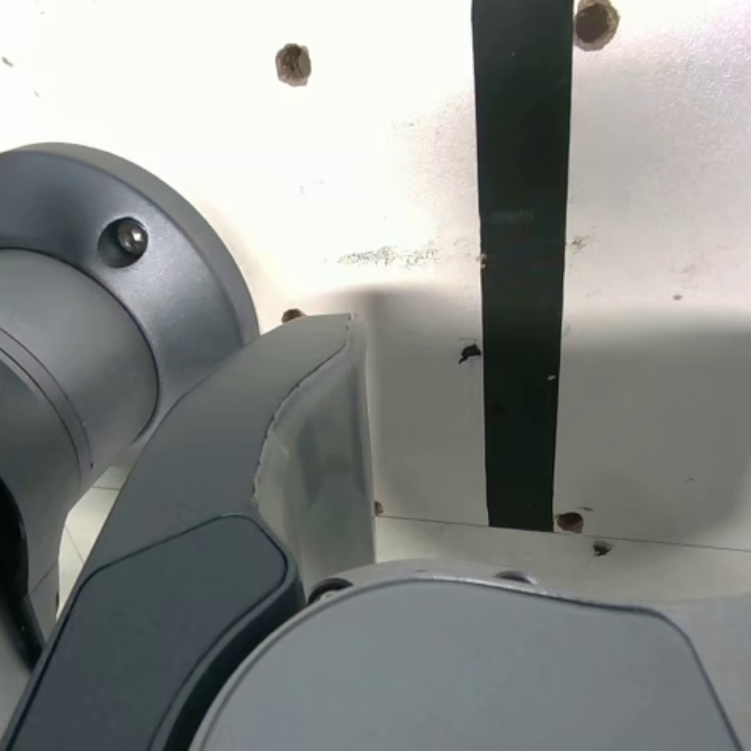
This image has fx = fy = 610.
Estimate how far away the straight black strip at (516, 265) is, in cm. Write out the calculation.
Real size ≈ 2.0 cm
Edges: (481, 265), (564, 265)
Apparent size = 564 − 481 = 83 px
Distance = focal length × real size ÷ apparent size = 610 × 2.0 ÷ 83 = 14.7 cm
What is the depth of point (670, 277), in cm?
14.4
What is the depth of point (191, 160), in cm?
15.8
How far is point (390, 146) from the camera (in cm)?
14.4
